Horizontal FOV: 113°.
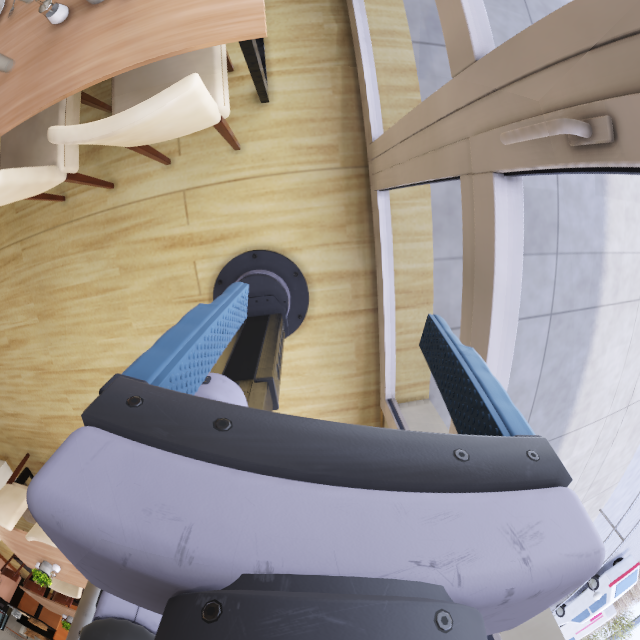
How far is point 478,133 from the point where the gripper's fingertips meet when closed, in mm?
536

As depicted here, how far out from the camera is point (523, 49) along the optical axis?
0.286m

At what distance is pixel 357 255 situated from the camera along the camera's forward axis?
1.564 metres

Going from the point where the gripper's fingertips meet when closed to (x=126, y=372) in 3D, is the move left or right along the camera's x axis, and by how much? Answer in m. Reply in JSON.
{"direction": "left", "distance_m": 0.077}

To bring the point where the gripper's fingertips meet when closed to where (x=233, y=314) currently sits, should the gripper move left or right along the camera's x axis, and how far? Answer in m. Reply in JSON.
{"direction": "left", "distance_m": 0.059}

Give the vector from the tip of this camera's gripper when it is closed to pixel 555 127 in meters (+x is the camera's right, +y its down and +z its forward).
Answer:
(0.241, -0.203, 0.030)

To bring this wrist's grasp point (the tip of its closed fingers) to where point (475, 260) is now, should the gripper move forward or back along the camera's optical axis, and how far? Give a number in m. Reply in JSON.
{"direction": "forward", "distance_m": 0.372}

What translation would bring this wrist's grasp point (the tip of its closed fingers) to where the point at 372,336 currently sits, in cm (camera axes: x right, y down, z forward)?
(27.0, 9.1, 150.7)

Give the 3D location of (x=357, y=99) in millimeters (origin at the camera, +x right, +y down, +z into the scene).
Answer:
(180, -1059, 1299)

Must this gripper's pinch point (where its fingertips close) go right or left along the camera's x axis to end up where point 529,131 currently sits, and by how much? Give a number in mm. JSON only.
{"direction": "right", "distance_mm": 238}

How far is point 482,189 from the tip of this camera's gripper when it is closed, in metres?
0.472

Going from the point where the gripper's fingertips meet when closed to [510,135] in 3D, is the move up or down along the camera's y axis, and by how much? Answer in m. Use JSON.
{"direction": "up", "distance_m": 0.235}

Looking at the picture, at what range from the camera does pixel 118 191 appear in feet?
4.453

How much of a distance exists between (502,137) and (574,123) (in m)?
0.126

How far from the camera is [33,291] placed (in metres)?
1.477

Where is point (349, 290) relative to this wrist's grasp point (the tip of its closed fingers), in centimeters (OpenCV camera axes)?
(13.8, -14.6, 141.4)

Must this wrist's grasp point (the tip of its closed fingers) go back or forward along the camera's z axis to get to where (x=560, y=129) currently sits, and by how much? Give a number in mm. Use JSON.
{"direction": "forward", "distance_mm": 26}

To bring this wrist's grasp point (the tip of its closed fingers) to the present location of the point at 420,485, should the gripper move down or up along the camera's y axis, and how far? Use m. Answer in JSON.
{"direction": "down", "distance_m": 0.039}
